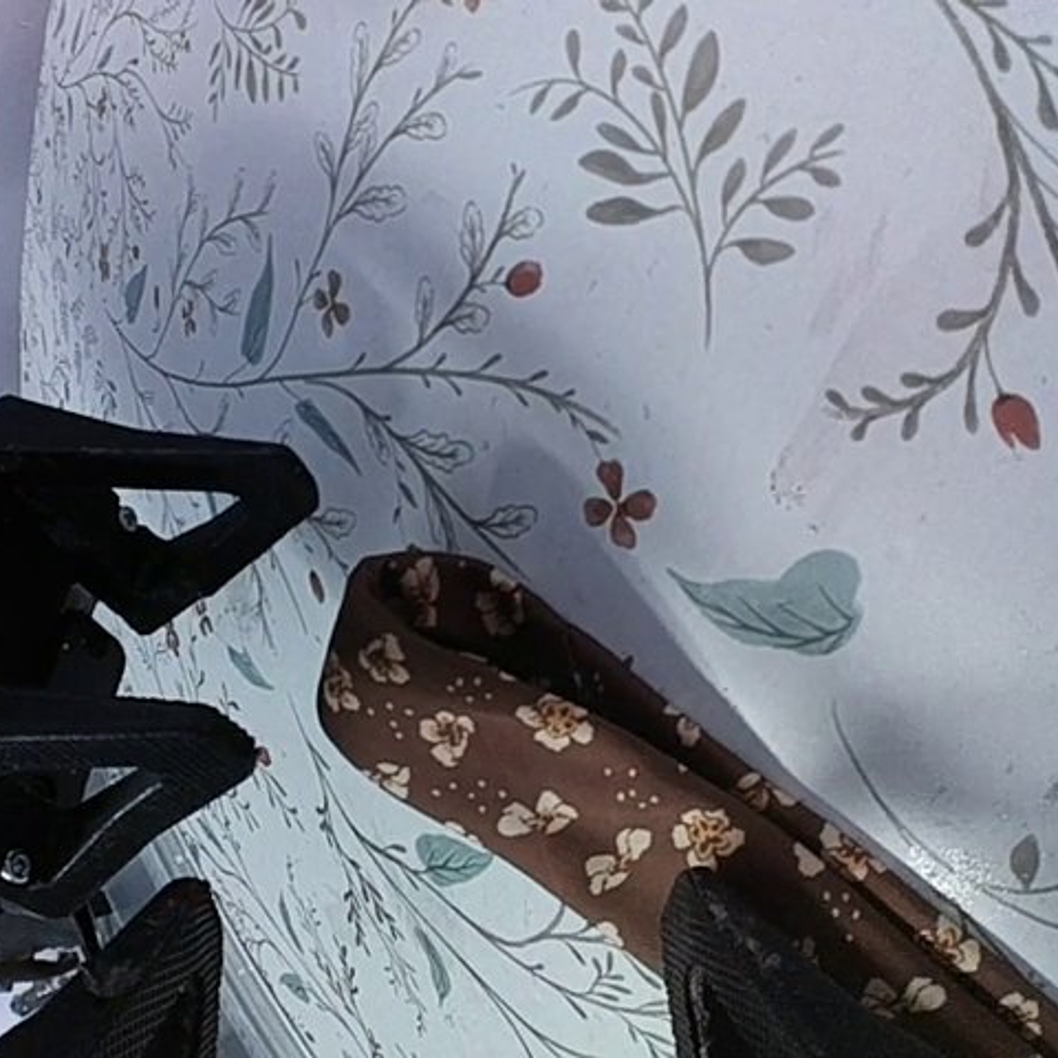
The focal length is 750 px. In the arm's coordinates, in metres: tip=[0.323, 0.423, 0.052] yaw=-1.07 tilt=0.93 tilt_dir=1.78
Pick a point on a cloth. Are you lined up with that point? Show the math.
Cloth: at (474, 704)
Spot straight below the gripper: (554, 844)
Error right in the image: about -0.010 m
Error up in the image: about 0.023 m
Image right, in the arm's axes = (cos(yaw), sin(yaw)) = (cos(-1.07), sin(-1.07)) = (0.480, -0.877)
Image up, in the arm's axes = (-sin(yaw), cos(yaw)) = (0.877, 0.480)
Move = error right * image right + error up * image up = -0.010 * (0.480, -0.877) + 0.023 * (0.877, 0.480) = (0.015, 0.020) m
New position = tip + move = (0.323, 0.423) + (0.015, 0.020) = (0.338, 0.443) m
Length of the move = sqrt(0.015^2 + 0.020^2) = 0.025 m
Lined up (within 0.02 m)? 0.025 >= 0.02, so no
